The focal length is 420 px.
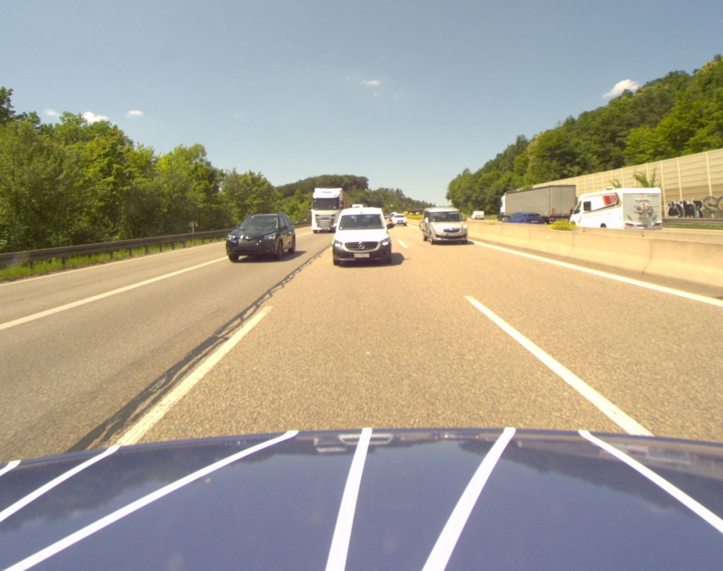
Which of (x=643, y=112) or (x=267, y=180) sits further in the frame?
(x=643, y=112)

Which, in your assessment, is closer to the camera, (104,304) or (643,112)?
(104,304)

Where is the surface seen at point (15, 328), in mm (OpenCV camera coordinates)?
(-5554, 637, 7077)

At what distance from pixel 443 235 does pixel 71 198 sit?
17786 mm

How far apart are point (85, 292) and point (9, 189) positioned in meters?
13.3

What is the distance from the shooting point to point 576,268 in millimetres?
11473

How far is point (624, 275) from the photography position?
32.8ft

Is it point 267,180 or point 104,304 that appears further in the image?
point 267,180

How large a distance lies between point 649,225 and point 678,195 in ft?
7.01

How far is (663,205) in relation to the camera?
66.8ft

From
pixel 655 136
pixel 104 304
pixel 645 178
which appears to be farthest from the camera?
pixel 655 136

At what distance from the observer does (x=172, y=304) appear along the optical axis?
8.63m

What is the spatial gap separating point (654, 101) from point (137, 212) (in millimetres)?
77222

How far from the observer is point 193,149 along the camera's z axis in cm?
4599

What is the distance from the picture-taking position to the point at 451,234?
2054 centimetres

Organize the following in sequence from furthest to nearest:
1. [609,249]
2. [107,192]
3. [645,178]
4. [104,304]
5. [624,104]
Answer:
[624,104]
[645,178]
[107,192]
[609,249]
[104,304]

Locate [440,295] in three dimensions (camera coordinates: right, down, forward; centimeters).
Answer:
(158, 14, 855)

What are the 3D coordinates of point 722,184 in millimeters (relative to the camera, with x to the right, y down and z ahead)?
(26905, -7537, 30201)

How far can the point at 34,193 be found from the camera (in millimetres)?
18592

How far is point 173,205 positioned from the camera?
36.4 metres

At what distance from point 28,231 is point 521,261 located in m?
21.7

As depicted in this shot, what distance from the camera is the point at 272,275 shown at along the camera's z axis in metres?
12.3

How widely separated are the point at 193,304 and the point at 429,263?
24.5 ft
